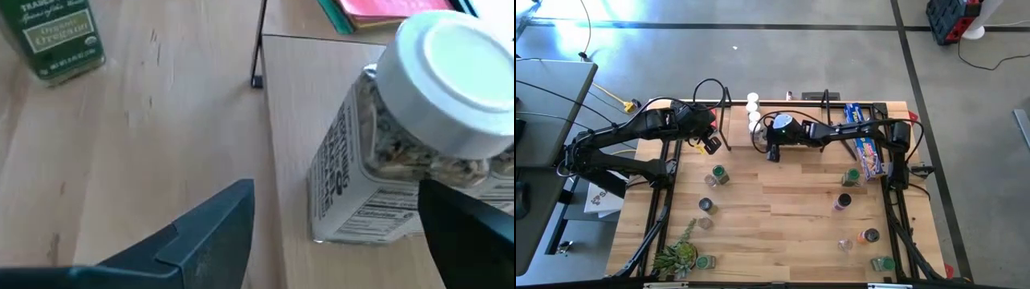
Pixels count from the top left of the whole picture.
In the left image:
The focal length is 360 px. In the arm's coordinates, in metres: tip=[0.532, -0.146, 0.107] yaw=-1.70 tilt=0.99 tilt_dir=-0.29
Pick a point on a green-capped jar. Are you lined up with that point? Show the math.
Green-capped jar: pixel (33, 1)
Where the gripper would land if lowered straight down: (293, 255)
Offset right in the image ≈ -0.144 m
Offset up in the image ≈ 0.110 m
Image right, in the arm's axes = (cos(yaw), sin(yaw)) = (cos(-1.70), sin(-1.70)) = (-0.129, -0.992)
Image up, in the arm's axes = (-sin(yaw), cos(yaw)) = (0.992, -0.129)
Move = offset right × image right + offset up × image up = -0.144 × (-0.129, -0.992) + 0.110 × (0.992, -0.129) = (0.128, 0.129) m
New position = tip + move = (0.532, -0.146) + (0.128, 0.129) = (0.660, -0.017) m
Distance to move = √(0.128² + 0.129²) = 0.182 m
Lined up (within 0.02 m)? 0.182 ≥ 0.02, so no
